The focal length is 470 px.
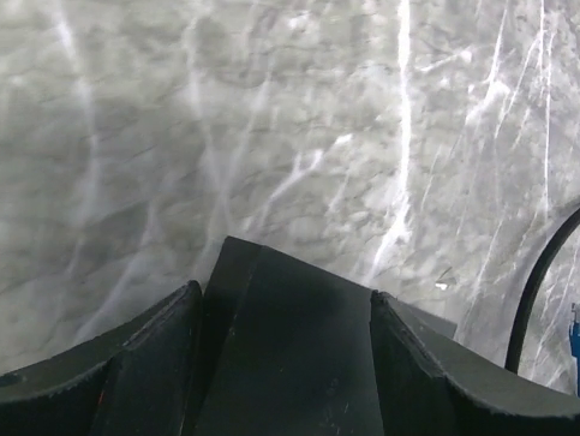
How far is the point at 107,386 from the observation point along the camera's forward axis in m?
0.079

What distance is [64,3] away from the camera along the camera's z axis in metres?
0.128

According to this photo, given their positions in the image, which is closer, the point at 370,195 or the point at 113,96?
the point at 113,96

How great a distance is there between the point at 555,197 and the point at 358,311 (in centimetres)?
17.1

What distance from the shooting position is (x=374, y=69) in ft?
0.606

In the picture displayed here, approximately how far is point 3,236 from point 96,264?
0.081 feet

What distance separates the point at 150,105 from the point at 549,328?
257mm

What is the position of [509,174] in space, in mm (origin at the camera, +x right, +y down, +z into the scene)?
(112, -22, 237)

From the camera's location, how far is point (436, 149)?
0.207 meters

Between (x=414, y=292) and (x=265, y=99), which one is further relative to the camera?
(x=414, y=292)

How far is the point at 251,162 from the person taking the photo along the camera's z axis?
161 millimetres

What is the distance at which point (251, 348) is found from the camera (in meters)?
0.138

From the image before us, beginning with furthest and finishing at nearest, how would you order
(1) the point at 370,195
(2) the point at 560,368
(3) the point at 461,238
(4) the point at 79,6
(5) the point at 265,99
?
1. (2) the point at 560,368
2. (3) the point at 461,238
3. (1) the point at 370,195
4. (5) the point at 265,99
5. (4) the point at 79,6

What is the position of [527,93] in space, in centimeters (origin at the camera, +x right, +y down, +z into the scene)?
(12.2, -6.4, 23.9)

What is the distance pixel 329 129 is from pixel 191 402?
10.6cm

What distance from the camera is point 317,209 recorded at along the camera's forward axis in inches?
6.95

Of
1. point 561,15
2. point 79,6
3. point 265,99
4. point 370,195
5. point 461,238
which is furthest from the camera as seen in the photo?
point 561,15

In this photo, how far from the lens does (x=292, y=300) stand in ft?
0.472

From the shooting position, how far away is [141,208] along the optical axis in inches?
5.61

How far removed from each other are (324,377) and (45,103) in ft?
0.379

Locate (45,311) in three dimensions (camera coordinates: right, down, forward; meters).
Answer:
(-0.068, 0.026, 0.131)

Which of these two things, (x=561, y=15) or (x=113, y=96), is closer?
(x=113, y=96)

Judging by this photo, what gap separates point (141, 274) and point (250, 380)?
0.046 m
